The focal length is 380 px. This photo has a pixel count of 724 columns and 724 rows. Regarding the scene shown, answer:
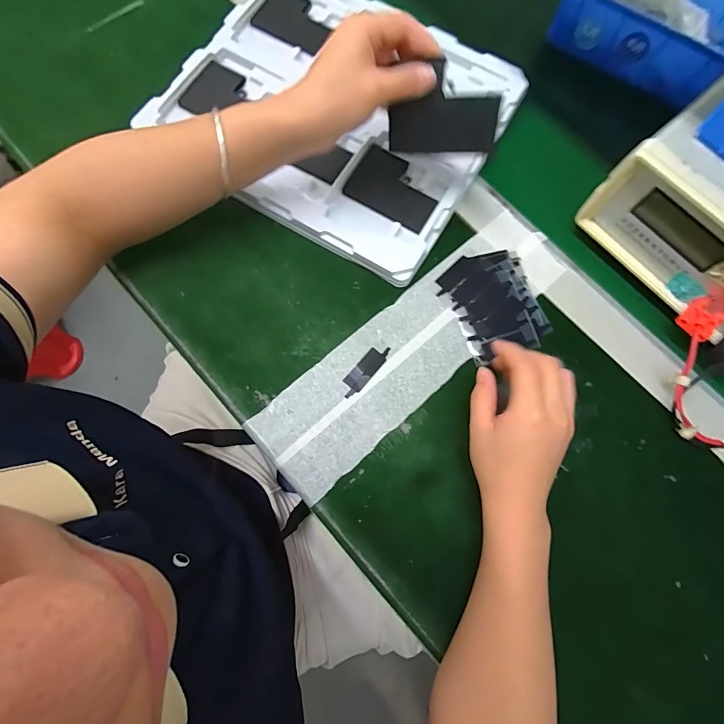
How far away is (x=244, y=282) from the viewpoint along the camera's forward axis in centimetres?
36.8

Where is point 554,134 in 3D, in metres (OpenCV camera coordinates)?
(0.233, -0.275, 0.464)

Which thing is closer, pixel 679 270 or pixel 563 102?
pixel 679 270

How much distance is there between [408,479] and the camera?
1.055 feet

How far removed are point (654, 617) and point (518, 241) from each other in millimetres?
354

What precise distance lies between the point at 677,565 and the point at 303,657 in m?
0.441

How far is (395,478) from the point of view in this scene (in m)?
0.322

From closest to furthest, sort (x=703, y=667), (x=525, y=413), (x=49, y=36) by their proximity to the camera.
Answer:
(x=525, y=413) → (x=703, y=667) → (x=49, y=36)

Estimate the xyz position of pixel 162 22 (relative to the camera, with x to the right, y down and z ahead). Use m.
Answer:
(-0.241, -0.410, 0.470)

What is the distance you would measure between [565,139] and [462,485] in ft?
1.414

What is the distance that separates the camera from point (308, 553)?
497mm

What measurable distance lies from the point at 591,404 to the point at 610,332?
0.078 m

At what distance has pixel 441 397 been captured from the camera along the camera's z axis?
344 mm

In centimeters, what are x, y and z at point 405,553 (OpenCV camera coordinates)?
(3.6, 15.8, 30.5)

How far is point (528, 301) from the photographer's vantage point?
0.370 m

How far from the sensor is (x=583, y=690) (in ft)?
0.928

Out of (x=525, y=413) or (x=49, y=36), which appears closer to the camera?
(x=525, y=413)

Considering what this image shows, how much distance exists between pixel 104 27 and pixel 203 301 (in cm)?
36.4

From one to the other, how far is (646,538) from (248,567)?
336 millimetres

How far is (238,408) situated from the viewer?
0.331 meters

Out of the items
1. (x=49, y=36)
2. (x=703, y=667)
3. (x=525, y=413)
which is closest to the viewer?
(x=525, y=413)

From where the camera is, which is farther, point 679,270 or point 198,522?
point 679,270

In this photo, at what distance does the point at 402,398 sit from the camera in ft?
1.125
